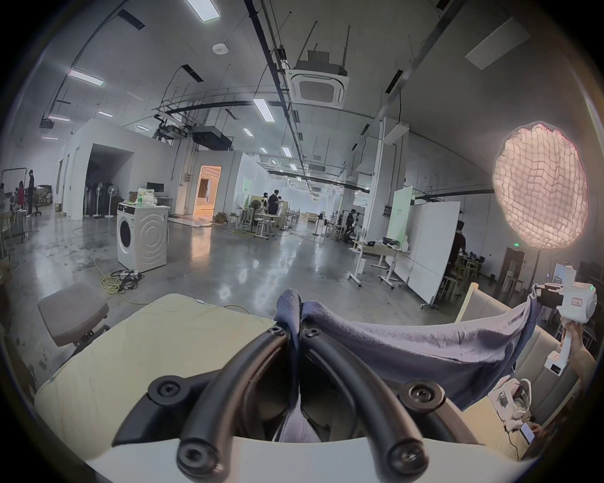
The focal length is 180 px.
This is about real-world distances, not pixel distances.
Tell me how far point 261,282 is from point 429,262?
2820 mm

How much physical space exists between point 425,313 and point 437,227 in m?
1.471

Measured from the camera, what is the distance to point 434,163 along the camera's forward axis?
5.295 m

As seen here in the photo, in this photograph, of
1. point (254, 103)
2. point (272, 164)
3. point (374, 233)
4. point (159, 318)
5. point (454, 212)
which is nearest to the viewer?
point (159, 318)

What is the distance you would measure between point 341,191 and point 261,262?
4.613 m

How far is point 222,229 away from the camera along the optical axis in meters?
5.445

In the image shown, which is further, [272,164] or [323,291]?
[272,164]

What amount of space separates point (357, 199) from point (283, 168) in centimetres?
323.1

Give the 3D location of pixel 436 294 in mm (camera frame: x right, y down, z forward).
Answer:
(2120, 827, 2240)

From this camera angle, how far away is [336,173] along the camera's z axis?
6.868 m

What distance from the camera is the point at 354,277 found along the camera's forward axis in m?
3.166

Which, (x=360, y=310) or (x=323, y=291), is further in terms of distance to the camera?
(x=323, y=291)

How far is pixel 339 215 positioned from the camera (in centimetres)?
648.6

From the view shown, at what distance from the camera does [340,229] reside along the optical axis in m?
6.491

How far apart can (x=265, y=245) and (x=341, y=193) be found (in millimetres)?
3741

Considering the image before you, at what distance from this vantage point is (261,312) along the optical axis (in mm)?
1740

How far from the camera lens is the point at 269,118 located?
12.738 ft

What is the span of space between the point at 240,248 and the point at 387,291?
123.78 inches

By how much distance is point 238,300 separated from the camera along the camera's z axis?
185.2cm

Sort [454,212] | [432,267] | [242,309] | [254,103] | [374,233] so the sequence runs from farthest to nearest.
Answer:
[374,233] → [254,103] → [432,267] → [454,212] → [242,309]

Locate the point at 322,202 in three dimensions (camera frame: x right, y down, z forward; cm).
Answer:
(76.5, -150.9, 671.0)

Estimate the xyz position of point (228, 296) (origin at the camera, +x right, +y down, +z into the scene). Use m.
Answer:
(-0.845, 0.618, 1.872)
